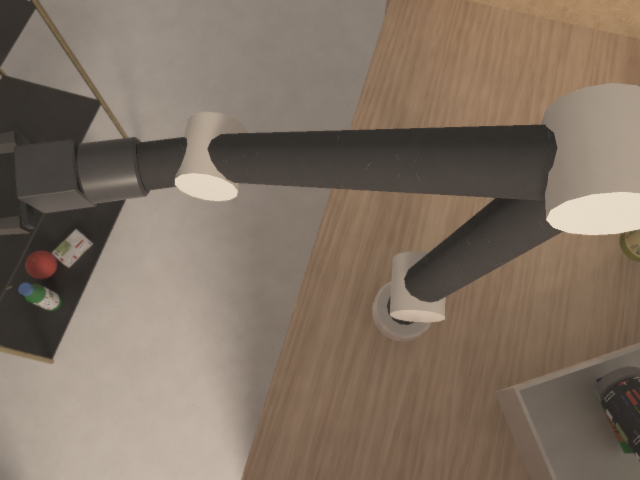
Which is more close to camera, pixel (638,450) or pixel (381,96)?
pixel (638,450)

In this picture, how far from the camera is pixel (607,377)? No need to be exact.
642mm

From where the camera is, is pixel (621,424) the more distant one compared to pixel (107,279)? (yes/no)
no

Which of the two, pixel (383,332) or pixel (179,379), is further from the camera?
pixel (179,379)

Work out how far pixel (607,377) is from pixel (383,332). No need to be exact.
281mm

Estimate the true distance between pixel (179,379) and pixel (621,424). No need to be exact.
1069mm

